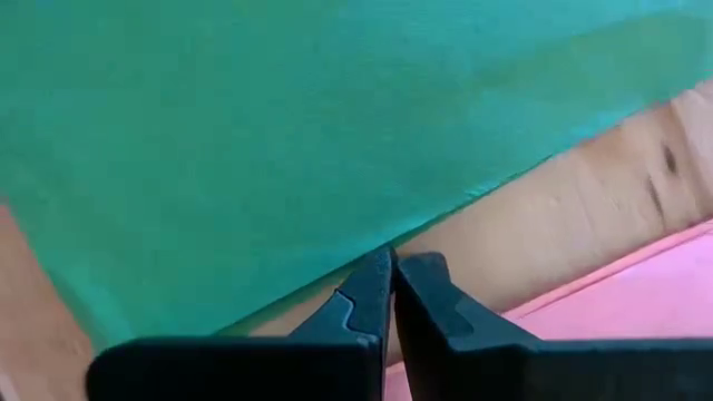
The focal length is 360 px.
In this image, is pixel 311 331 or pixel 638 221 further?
pixel 638 221

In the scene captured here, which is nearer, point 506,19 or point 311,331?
point 311,331

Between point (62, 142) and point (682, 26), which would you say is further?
point (62, 142)

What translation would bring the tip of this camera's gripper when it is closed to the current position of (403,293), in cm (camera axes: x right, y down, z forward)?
(0.0, 0.3, -2.5)

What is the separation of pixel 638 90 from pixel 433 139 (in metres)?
0.06

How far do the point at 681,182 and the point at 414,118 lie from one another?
2.90 inches

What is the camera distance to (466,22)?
10.5 centimetres

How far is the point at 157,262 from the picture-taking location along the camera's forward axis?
0.393ft

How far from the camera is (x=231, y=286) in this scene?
118mm

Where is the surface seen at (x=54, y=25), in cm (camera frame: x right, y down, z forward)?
(-10.1, -5.9, 11.9)

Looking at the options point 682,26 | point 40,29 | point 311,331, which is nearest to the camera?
point 311,331

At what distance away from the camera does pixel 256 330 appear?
12.0cm

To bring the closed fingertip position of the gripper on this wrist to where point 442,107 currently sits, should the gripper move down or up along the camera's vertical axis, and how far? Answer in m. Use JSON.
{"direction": "up", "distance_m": 0.047}

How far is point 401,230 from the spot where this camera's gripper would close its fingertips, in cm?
1.1

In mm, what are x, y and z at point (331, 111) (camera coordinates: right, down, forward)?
(-8, -29, 115)

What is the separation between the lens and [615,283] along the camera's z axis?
0.320 ft

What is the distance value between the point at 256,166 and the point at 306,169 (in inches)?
0.66

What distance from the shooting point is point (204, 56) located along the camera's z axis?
11.7cm

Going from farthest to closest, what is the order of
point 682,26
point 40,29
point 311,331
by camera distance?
point 40,29 → point 682,26 → point 311,331

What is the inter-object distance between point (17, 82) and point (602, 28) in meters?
0.18

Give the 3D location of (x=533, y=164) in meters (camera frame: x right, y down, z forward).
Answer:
(0.050, -0.011, 0.102)

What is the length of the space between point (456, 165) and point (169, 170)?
93 millimetres

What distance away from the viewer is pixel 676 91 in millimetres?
96

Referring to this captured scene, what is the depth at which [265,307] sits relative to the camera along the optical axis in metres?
0.12

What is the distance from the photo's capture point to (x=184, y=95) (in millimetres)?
119

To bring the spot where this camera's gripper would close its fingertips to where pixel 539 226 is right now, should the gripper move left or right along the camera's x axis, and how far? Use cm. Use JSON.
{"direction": "right", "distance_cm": 4.1}

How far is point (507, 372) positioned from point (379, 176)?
0.254 feet
